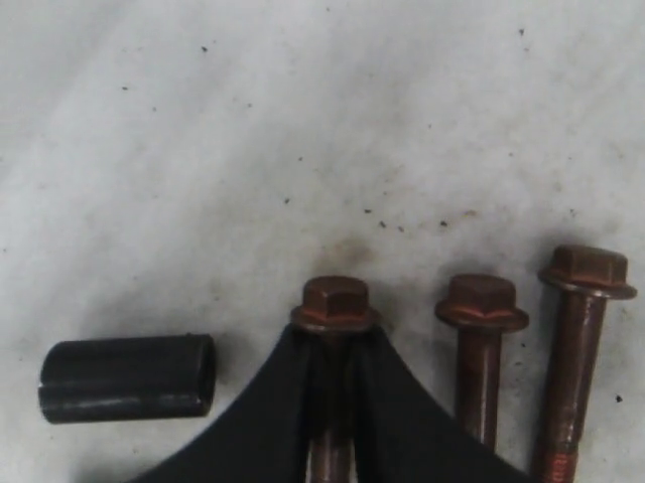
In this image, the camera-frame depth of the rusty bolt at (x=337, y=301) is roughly 10.5 centimeters.
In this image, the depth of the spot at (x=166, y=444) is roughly 12.2 centimeters.
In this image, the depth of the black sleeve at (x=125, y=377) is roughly 10.6 centimeters.
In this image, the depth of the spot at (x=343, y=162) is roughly 12.0 centimeters.
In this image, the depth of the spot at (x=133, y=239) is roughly 11.9 centimeters.
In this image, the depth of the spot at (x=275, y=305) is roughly 12.2 centimeters.
